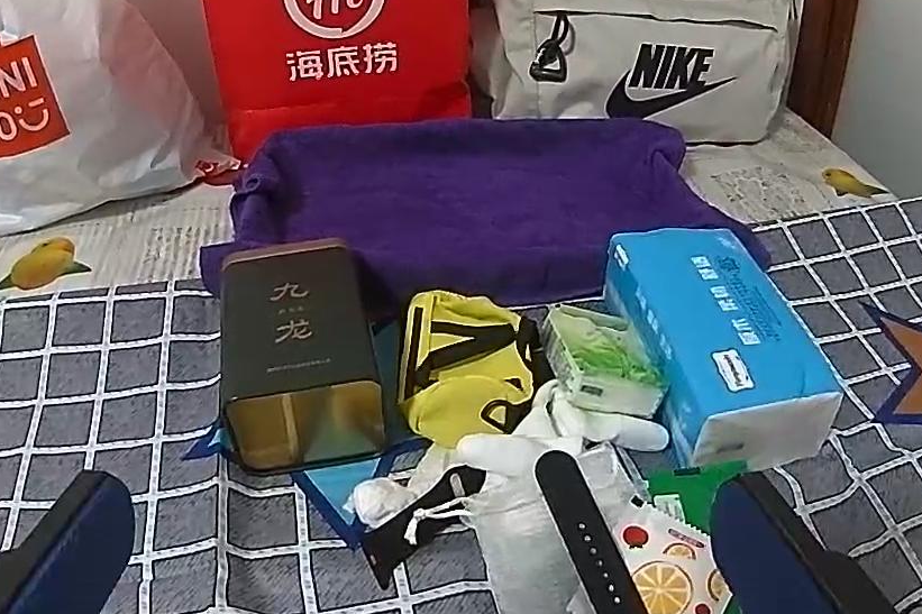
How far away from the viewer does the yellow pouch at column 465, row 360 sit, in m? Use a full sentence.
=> The yellow pouch at column 465, row 360 is at a depth of 0.388 m.
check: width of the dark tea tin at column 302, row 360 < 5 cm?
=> No.
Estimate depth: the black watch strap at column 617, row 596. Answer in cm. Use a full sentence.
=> The camera is separated from the black watch strap at column 617, row 596 by 27.0 cm.
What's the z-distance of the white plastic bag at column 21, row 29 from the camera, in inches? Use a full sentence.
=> The camera is separated from the white plastic bag at column 21, row 29 by 16.7 in.
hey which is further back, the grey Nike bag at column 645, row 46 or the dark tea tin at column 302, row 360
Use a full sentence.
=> Ranking the grey Nike bag at column 645, row 46 and the dark tea tin at column 302, row 360 by depth, the farther comes out as the grey Nike bag.
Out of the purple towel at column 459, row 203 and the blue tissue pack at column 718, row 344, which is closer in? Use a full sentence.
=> From the camera's viewpoint, the closer of the purple towel at column 459, row 203 and the blue tissue pack at column 718, row 344 is the blue tissue pack.
